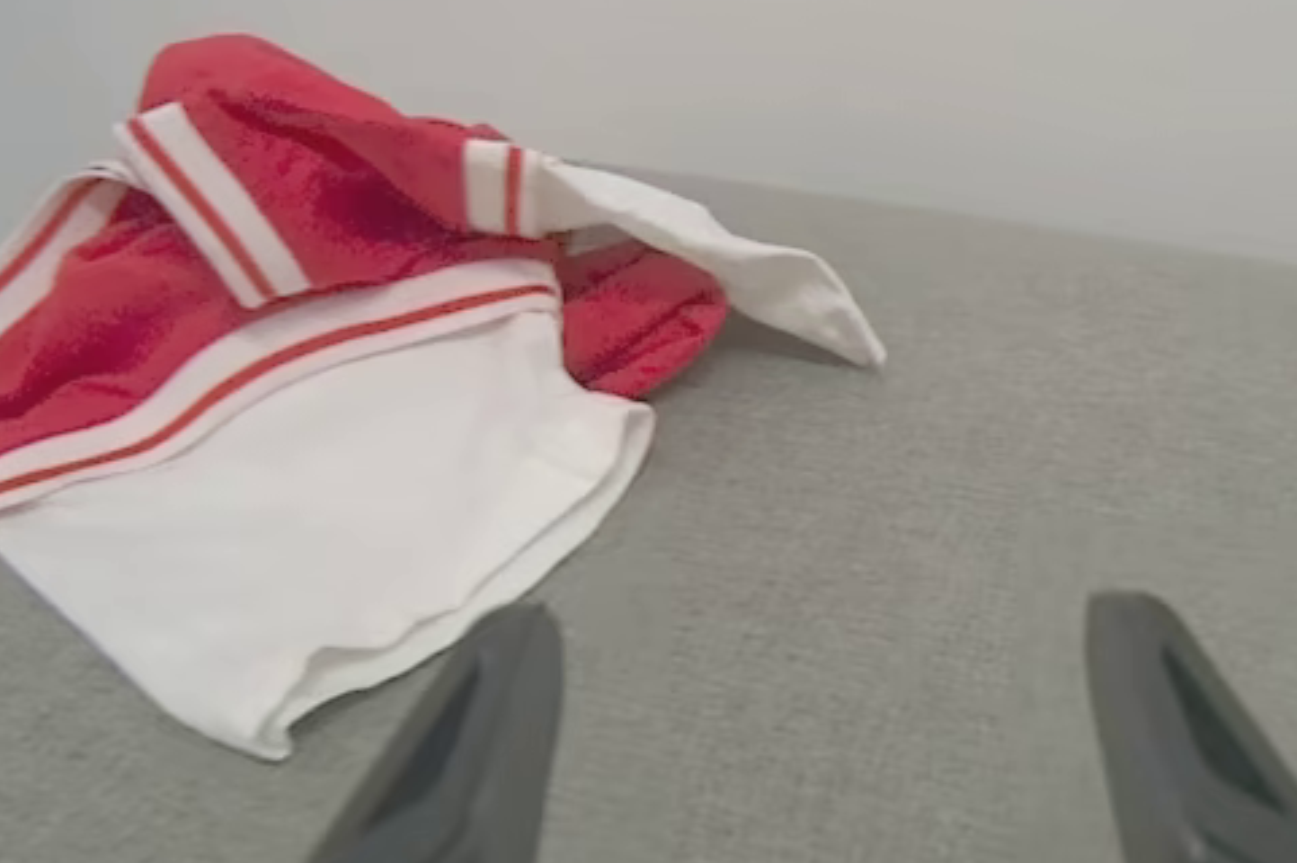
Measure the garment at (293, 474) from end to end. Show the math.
True size ≈ 15.3 cm
Endpoints: (124, 673), (562, 160)
Size in pixels = sqrt((562 - 124)^2 + (673 - 160)^2) = 675 px
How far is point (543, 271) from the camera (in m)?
0.356
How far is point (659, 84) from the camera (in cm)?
70.4
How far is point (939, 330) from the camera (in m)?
0.424
